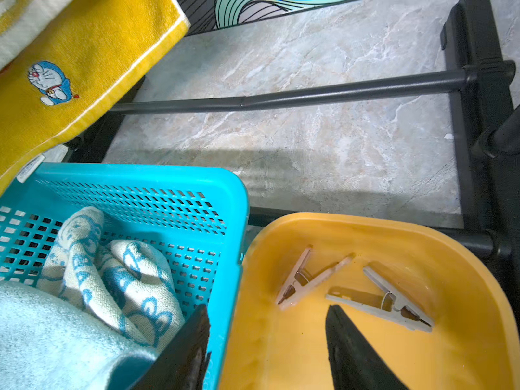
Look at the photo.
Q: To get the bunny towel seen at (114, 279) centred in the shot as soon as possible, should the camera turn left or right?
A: Left.
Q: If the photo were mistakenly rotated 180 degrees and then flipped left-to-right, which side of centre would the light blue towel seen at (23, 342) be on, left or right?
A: Left.
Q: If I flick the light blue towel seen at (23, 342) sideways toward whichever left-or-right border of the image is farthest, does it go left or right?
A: Right.
